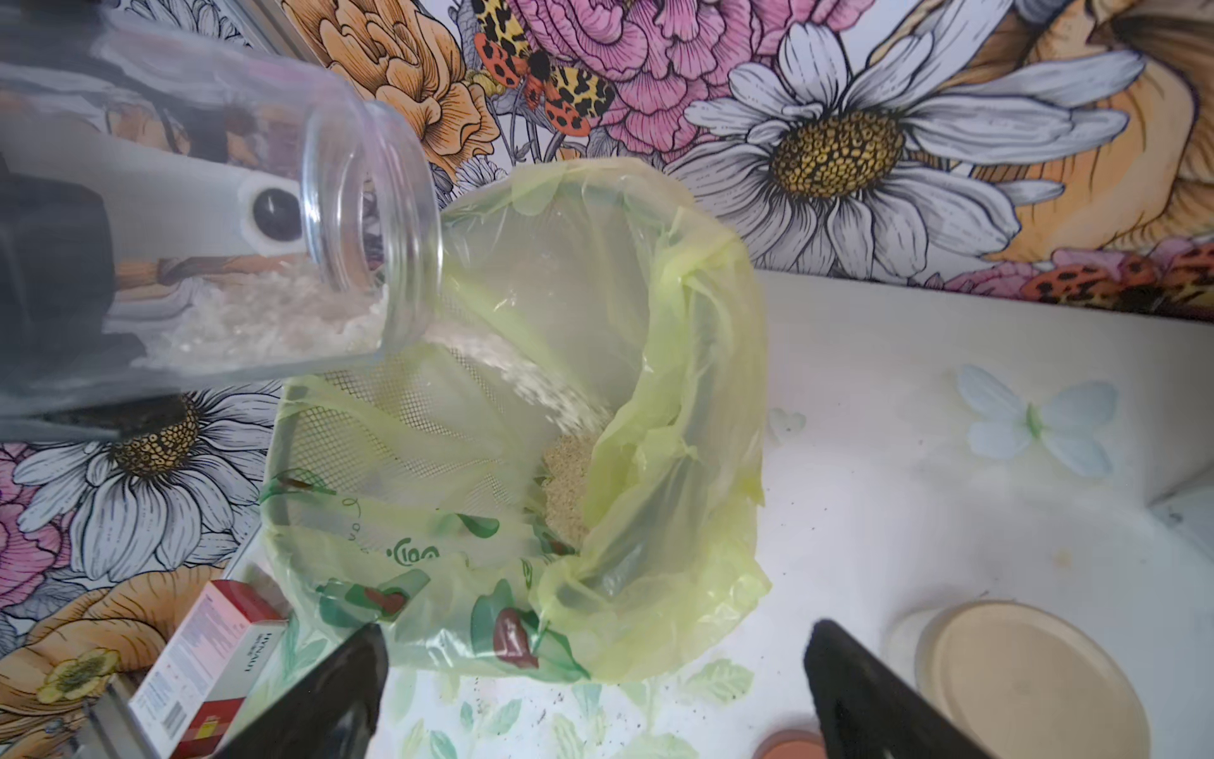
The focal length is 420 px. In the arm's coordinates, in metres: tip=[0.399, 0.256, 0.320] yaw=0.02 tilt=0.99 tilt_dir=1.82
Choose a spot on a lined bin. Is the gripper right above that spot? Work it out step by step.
Lined bin: at (696, 369)
Going straight down, the gripper lands at: (670, 639)
Offset right in the picture: about 0.025 m
Offset up in the picture: about 0.085 m
Picture right, in the arm's axes = (cos(yaw), sin(yaw)) = (cos(0.02), sin(0.02)) = (1.000, 0.020)
Picture up, in the arm's axes = (-sin(yaw), cos(yaw)) = (-0.020, 1.000)
Move = offset right * picture right + offset up * picture up = 0.025 * (1.000, 0.020) + 0.085 * (-0.020, 1.000) = (0.023, 0.086) m
Target = tip + move = (0.399, 0.256) + (0.023, 0.086) = (0.422, 0.342) m
Length of the move = sqrt(0.023^2 + 0.086^2) = 0.089 m
Lined up (within 0.02 m)? 0.089 >= 0.02, so no
